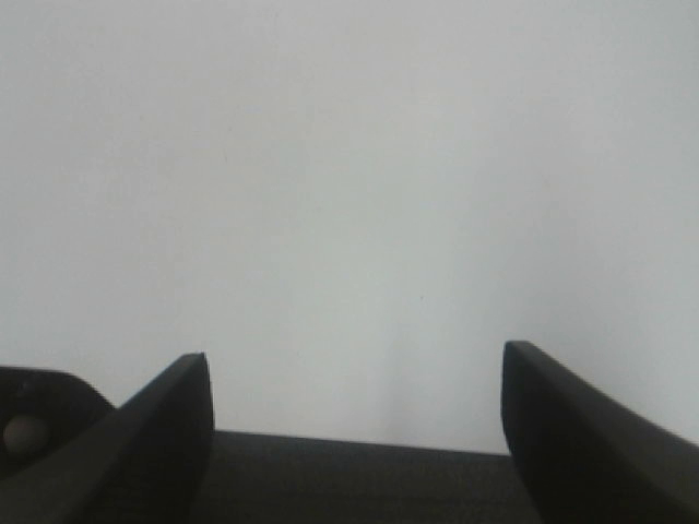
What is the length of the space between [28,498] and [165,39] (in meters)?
0.382

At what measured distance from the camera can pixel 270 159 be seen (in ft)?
1.209

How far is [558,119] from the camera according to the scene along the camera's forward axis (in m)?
0.391

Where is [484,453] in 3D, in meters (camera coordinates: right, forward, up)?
(0.077, 0.314, -0.121)

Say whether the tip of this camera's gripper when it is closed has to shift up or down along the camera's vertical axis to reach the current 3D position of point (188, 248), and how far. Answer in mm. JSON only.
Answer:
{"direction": "up", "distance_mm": 27}

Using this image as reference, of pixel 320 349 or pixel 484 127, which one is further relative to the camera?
pixel 484 127

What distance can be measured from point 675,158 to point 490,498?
264 mm

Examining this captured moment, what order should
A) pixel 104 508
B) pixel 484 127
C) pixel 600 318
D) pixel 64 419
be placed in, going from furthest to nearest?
pixel 484 127
pixel 600 318
pixel 64 419
pixel 104 508

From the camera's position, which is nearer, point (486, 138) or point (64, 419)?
point (64, 419)

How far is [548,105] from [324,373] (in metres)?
0.246

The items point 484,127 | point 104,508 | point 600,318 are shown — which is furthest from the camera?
point 484,127

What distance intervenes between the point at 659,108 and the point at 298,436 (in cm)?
33.7

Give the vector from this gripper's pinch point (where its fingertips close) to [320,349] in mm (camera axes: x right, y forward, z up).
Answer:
(-18, 209, -34)

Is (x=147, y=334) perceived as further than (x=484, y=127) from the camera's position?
No

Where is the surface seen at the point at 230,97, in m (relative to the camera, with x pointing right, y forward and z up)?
(-0.083, 0.382, 0.100)

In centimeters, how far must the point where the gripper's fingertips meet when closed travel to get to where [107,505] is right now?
5.8

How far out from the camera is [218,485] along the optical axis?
11.73 inches

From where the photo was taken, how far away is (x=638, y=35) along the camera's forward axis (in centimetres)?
41.8

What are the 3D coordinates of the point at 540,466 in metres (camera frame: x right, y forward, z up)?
(0.035, 0.101, -0.041)

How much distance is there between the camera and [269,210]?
0.357m

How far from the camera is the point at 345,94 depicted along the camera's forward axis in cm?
38.8

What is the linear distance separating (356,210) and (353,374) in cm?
10.6

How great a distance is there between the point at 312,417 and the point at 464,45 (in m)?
0.284

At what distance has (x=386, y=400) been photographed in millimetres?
322

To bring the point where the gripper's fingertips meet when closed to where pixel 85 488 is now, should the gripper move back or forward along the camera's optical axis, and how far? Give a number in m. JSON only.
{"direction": "back", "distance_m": 0.051}

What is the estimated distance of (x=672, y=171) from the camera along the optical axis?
38.2cm

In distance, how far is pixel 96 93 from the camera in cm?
37.8
